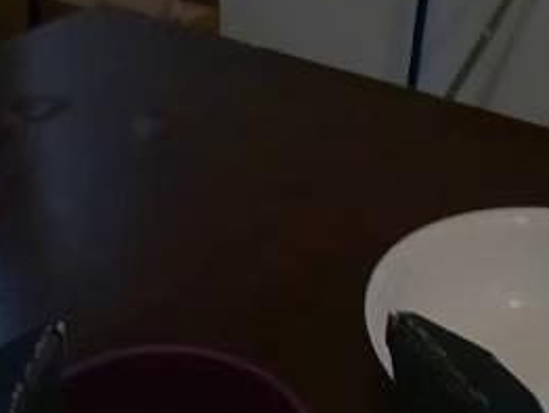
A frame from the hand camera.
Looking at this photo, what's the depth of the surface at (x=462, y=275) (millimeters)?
369 mm

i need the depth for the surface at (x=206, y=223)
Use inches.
18.4 in

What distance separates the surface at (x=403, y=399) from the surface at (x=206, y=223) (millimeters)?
367 mm

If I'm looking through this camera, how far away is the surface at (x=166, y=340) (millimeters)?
384 mm

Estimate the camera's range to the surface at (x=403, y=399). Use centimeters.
10.6 cm

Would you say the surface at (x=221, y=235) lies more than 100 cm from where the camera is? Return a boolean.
False

